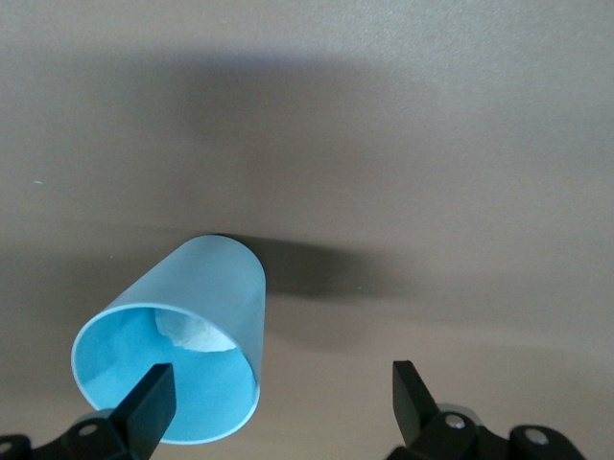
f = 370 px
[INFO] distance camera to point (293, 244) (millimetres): 211
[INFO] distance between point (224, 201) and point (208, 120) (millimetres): 43
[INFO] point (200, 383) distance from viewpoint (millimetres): 188
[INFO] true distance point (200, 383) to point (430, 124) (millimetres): 173
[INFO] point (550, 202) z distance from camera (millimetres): 192
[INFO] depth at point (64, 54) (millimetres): 175
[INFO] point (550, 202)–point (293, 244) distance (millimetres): 138
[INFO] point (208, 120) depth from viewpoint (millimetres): 184
